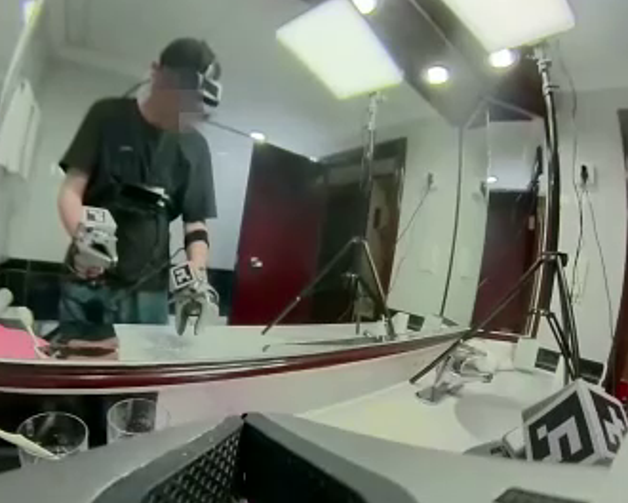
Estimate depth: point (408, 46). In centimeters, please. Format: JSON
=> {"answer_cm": 102.5}
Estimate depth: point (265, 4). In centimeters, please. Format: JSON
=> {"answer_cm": 104.5}
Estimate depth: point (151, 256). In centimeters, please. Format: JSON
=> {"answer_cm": 87.3}
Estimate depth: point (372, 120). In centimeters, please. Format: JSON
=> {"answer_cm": 112.3}
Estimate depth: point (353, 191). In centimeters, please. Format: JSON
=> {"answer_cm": 222.8}
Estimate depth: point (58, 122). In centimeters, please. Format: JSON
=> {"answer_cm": 113.1}
